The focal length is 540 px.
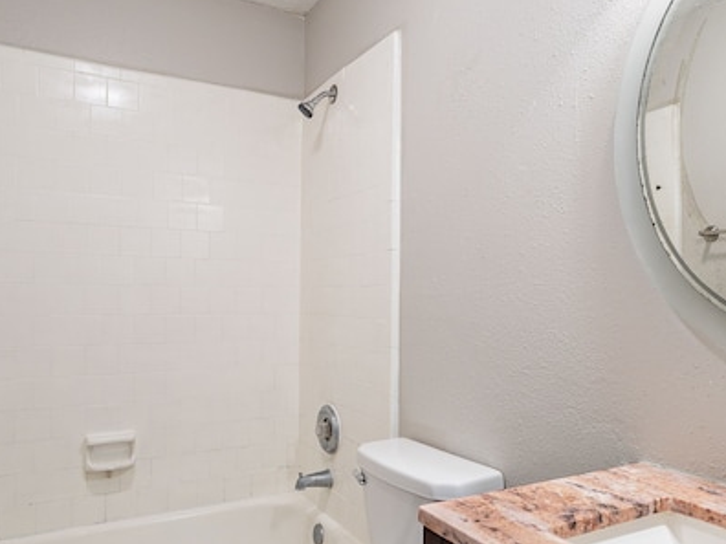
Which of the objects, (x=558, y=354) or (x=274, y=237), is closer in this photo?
(x=558, y=354)

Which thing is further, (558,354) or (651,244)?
(558,354)

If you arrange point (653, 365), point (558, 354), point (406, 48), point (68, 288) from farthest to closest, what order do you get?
point (68, 288) > point (406, 48) > point (558, 354) > point (653, 365)

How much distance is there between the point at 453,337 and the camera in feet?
5.03

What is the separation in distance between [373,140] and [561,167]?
88 cm

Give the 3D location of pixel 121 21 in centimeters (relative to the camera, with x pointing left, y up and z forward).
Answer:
(97, 101, 228)

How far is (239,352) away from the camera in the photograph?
243cm

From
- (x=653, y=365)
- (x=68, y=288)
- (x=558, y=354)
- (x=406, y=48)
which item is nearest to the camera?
(x=653, y=365)

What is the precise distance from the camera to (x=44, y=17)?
2.16 meters

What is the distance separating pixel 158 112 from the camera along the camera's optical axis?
91.6 inches

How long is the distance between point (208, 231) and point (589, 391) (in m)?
1.77

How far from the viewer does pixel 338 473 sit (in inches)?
83.1

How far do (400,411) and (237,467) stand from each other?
1.00 meters

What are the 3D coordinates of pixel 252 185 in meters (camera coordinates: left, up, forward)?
(0.50, 0.38, 2.49)

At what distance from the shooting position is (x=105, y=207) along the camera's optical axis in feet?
7.30

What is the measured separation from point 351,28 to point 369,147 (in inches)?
22.0

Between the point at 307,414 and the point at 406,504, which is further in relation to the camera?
the point at 307,414

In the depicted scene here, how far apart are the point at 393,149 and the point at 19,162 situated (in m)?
1.41

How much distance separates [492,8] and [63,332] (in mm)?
1894

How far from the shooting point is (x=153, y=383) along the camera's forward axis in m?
2.26

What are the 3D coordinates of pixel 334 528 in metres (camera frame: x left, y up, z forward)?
(0.11, -0.98, 2.02)

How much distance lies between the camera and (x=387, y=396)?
1.79m

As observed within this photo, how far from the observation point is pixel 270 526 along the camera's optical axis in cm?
231
